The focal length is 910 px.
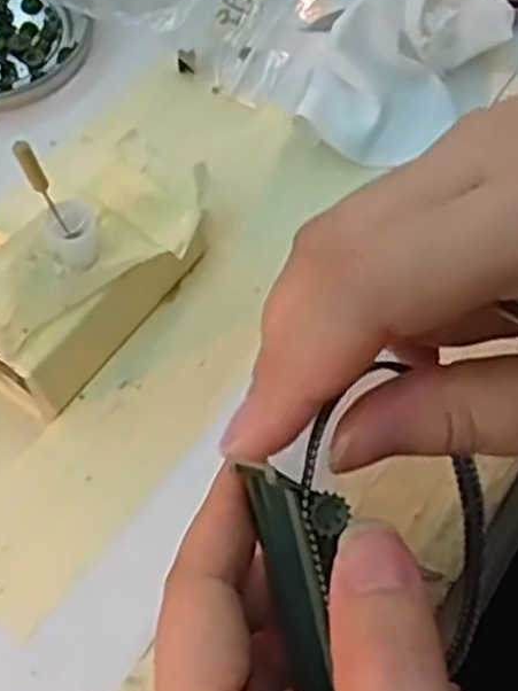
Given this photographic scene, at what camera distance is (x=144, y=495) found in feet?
0.887

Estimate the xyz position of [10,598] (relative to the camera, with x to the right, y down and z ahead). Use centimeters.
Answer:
(-6.8, 7.0, 25.5)

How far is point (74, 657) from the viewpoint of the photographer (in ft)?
0.816

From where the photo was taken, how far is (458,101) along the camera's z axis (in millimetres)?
327

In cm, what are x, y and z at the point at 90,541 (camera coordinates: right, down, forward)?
(-4.8, 5.6, 26.3)

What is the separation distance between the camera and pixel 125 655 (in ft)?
0.816

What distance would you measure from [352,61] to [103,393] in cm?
14.5

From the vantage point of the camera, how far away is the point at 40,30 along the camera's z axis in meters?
0.351

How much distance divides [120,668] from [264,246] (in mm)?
139

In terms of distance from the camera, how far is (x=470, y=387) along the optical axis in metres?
0.183

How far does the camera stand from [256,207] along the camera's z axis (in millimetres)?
308

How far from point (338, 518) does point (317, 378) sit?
33 mm

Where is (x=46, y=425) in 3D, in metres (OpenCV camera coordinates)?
(-0.064, 0.024, 0.277)

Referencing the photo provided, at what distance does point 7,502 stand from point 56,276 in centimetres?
6.7

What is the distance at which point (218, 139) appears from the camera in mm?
321

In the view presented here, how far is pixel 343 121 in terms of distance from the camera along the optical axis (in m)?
0.311
